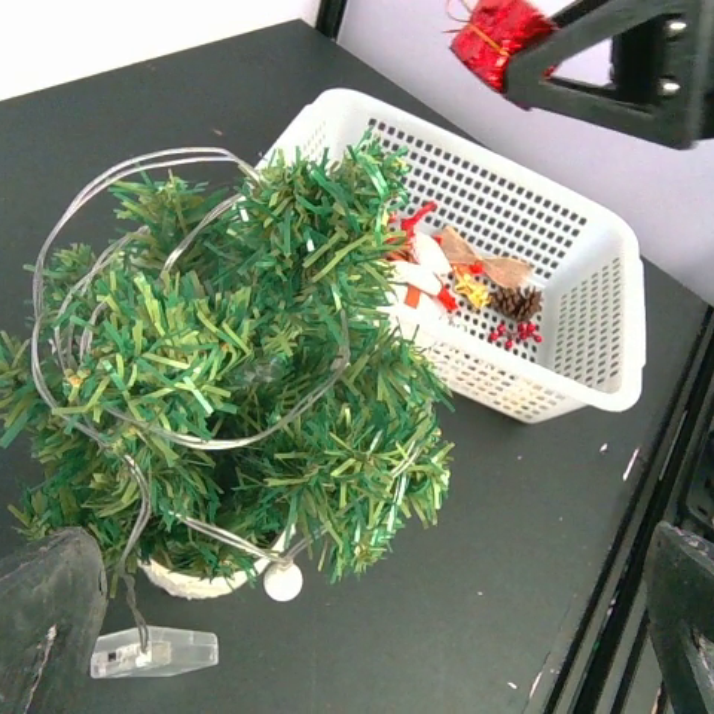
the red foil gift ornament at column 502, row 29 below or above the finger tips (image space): above
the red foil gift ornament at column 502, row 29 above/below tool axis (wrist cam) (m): up: 0.092
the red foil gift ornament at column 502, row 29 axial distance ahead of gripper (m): 0.204
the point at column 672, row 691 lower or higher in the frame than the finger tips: lower
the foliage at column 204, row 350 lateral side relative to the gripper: left
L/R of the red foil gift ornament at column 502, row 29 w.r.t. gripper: right
